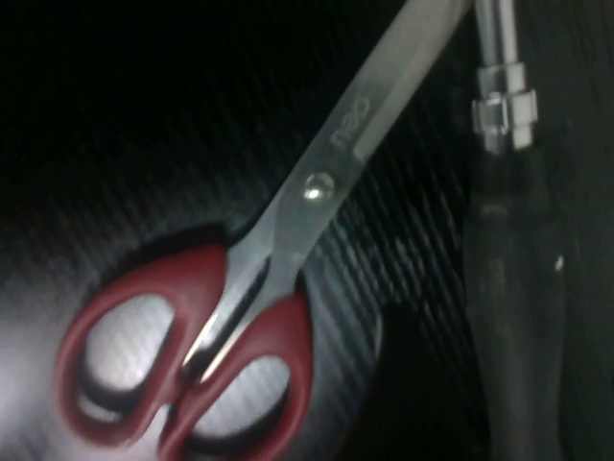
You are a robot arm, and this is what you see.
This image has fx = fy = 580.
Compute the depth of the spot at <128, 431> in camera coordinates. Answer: 14.9 centimetres
